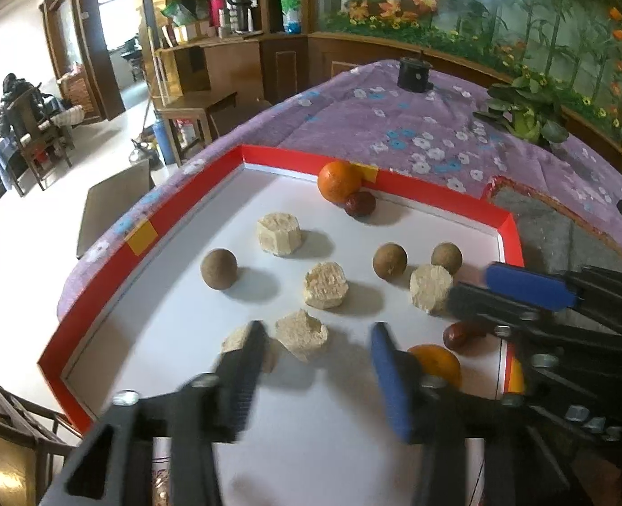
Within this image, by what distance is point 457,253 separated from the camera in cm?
16.6

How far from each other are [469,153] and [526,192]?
3.72 inches

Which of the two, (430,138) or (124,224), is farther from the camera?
(430,138)

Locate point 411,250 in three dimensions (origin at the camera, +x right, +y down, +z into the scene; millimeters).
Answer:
(73, -2, 193)

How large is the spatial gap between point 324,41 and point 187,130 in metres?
1.06

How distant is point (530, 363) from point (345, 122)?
352 mm

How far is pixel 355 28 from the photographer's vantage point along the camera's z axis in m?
1.04

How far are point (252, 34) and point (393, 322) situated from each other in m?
1.63

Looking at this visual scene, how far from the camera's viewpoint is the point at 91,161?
184.4 centimetres

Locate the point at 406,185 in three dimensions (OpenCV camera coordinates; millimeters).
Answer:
(80, -57, 218)

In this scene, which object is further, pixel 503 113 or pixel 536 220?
pixel 503 113

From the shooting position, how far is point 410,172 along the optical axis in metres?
0.27

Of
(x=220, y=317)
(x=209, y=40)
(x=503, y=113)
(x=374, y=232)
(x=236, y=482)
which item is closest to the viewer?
(x=236, y=482)

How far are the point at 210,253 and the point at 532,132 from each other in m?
0.50

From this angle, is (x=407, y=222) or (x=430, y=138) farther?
(x=430, y=138)

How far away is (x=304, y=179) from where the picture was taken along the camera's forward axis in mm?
251

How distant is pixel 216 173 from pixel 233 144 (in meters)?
0.07

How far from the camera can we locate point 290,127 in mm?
328

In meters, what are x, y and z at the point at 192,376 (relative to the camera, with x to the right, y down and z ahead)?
(-0.066, 0.068, 0.133)

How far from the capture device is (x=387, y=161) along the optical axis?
11.21 inches

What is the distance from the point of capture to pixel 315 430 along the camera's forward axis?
11.5 centimetres

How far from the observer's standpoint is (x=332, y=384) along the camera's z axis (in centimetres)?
13.1

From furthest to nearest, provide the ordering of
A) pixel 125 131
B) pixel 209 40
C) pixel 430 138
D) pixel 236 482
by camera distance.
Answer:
pixel 125 131
pixel 209 40
pixel 430 138
pixel 236 482
